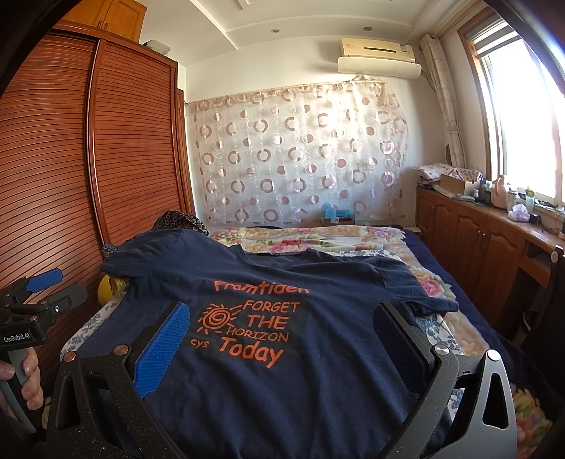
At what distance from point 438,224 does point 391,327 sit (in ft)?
6.622

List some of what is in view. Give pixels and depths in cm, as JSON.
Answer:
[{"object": "floral quilt", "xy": [311, 237], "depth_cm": 145.2}]

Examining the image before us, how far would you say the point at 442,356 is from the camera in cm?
5.8

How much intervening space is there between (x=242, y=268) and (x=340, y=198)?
1862 millimetres

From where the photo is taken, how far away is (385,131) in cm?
181.9

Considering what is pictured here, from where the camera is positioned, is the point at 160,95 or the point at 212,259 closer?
the point at 212,259

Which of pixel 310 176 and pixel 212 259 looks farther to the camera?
pixel 310 176

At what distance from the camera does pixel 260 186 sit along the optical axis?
225.8 centimetres

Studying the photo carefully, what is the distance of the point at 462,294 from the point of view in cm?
67.4

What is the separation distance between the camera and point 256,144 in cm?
210.7

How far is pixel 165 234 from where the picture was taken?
0.508 meters

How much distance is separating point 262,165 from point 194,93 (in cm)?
127.7

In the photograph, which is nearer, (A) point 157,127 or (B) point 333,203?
(A) point 157,127

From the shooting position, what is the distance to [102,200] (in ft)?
2.396

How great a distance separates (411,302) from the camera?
12.15 inches

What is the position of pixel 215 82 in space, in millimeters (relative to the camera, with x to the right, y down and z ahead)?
(-743, -1805, 1924)

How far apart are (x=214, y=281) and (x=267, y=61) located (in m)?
2.421

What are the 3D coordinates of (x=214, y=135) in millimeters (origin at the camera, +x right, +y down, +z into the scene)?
(-741, -1167, 2136)
